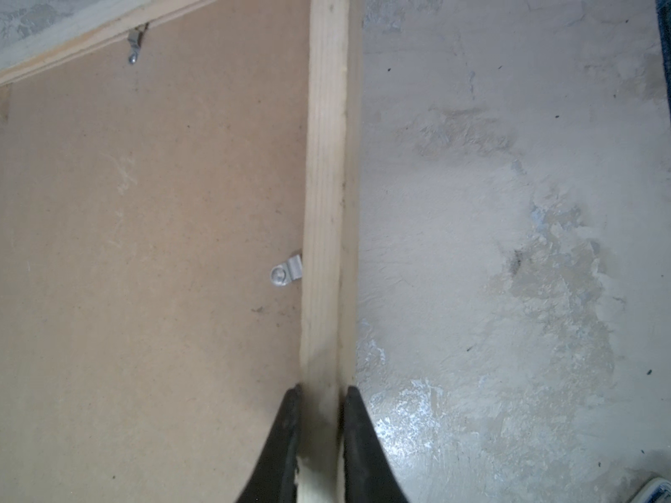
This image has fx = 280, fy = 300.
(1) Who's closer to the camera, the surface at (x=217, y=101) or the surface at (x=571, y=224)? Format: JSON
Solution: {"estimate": "surface at (x=217, y=101)"}
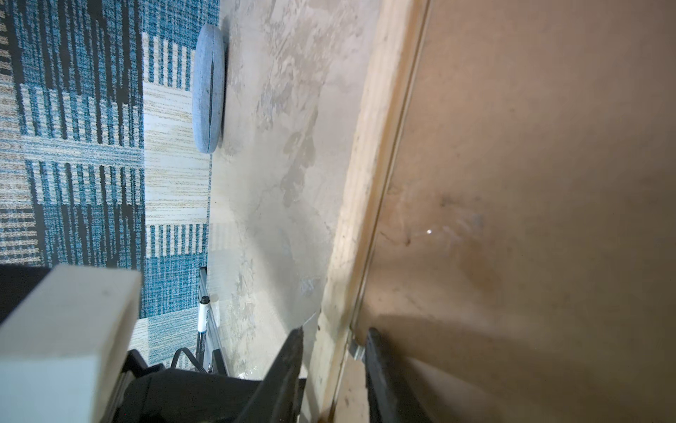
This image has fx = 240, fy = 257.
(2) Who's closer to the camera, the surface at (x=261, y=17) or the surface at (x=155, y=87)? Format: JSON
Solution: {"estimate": "surface at (x=261, y=17)"}
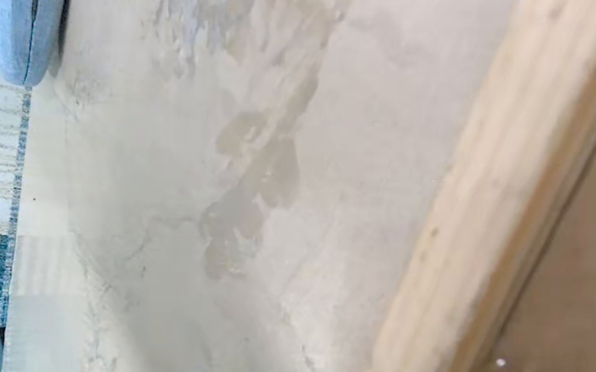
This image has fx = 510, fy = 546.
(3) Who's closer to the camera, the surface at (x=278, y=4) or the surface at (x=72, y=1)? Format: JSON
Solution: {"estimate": "surface at (x=278, y=4)"}
